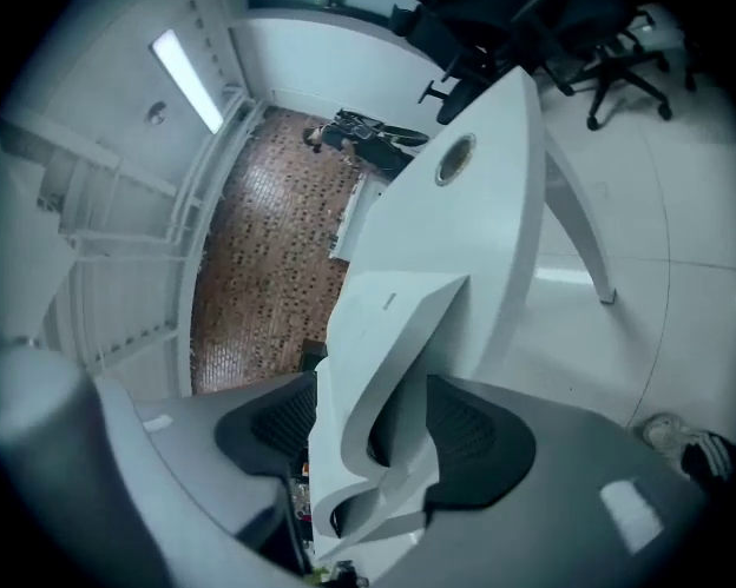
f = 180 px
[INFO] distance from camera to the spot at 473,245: 0.1 m.
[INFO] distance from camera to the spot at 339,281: 2.2 m.
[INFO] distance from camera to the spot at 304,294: 2.1 m.
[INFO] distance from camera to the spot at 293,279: 2.1 m.
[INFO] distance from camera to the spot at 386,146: 1.2 m.
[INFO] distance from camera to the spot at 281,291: 2.0 m.
